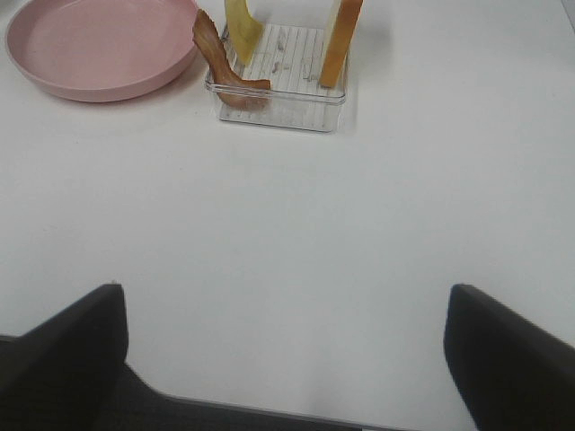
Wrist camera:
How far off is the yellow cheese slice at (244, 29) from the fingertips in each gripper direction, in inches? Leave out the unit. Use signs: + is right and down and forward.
(-1.5, -2.8, 16.8)
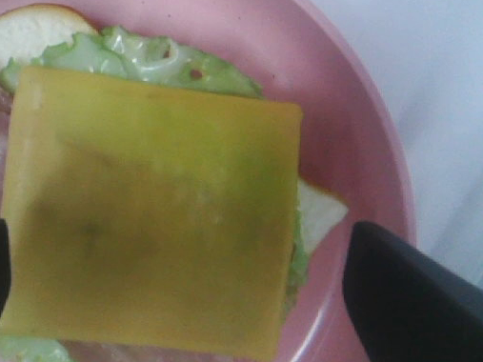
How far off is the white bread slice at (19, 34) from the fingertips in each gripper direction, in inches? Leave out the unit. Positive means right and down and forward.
(-1.9, -1.9, 1.9)
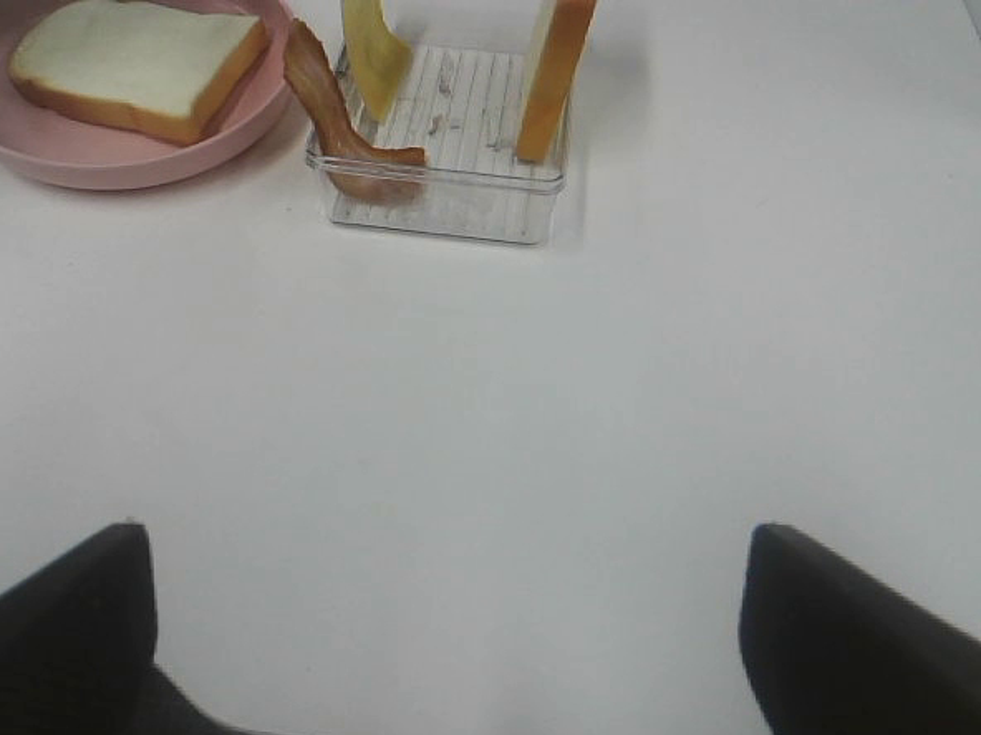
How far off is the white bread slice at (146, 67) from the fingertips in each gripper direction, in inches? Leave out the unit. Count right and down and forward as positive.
(-6.5, -2.5, 16.1)
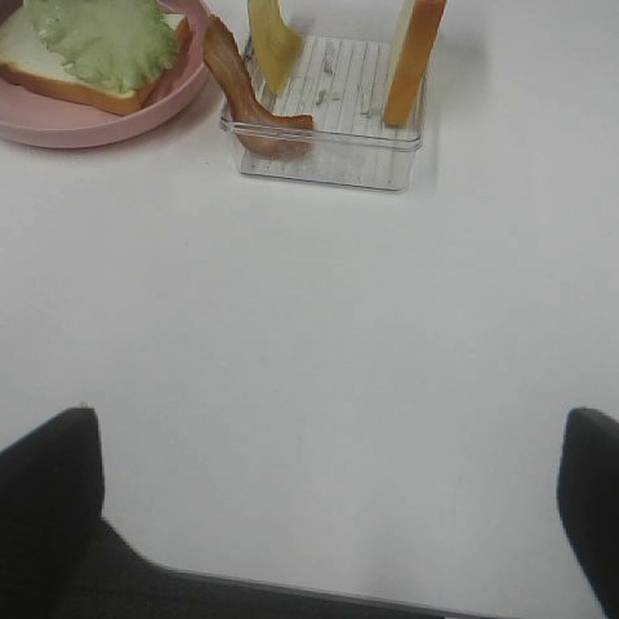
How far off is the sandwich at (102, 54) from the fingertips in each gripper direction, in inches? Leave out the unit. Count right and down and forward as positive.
(-6.3, -2.4, 15.9)
